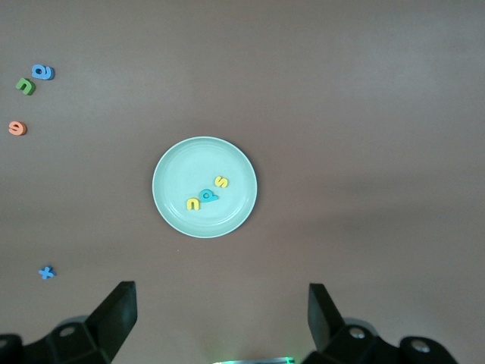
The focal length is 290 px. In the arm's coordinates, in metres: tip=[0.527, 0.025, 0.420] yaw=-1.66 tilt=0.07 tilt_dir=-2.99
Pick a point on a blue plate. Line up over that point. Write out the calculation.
Blue plate: at (187, 170)
Where the gripper would land: (233, 175)
Error right in the picture ~ -0.088 m
Error up in the picture ~ 0.012 m
Picture right, in the arm's axes = (cos(yaw), sin(yaw)) = (cos(-1.66), sin(-1.66)) = (-0.089, -0.996)
Picture up, in the arm's axes = (-sin(yaw), cos(yaw)) = (0.996, -0.089)
Move = error right * picture right + error up * picture up = -0.088 * (-0.089, -0.996) + 0.012 * (0.996, -0.089) = (0.020, 0.087) m
Target = tip + move = (0.527, 0.025) + (0.020, 0.087) = (0.547, 0.112) m
Length of the move = sqrt(0.020**2 + 0.087**2) = 0.089 m
Lined up before moving (within 0.02 m)? 0.089 >= 0.02, so no
